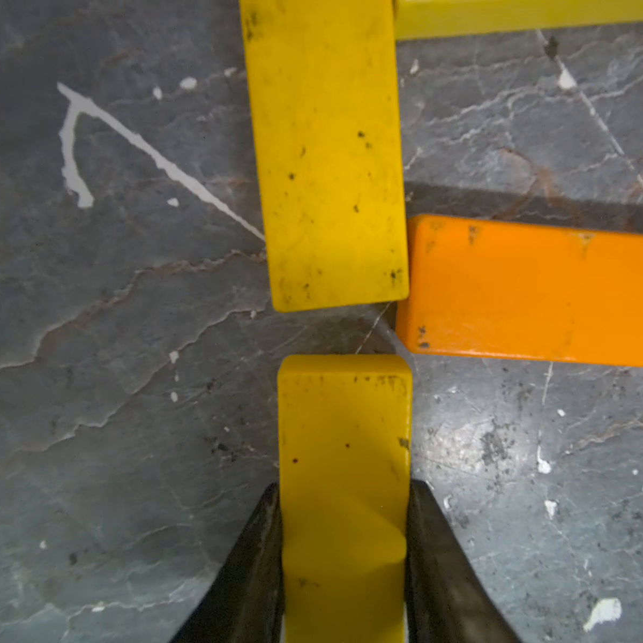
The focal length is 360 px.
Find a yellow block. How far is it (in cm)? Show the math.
Location: (346, 396)
Edge pixels: (280, 499), (407, 499)
Size in the image = 407 - 280 = 127 px
Physical size ~ 2.7 cm
Distance from the camera = focal length * physical size / size in the image = 360 * 2.7 / 127 = 7.7 cm
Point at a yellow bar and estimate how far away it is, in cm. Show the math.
Location: (318, 45)
Edge pixels: (256, 156), (400, 146)
Size in the image = sqrt((400 - 256)**2 + (156 - 146)**2) = 144 px
Physical size ~ 2.8 cm
Distance from the camera = focal length * physical size / size in the image = 360 * 2.8 / 144 = 7.0 cm
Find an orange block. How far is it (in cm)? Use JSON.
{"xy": [521, 291], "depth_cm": 7.8}
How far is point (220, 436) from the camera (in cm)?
9.3
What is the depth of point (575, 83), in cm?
8.6
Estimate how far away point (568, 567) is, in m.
0.10
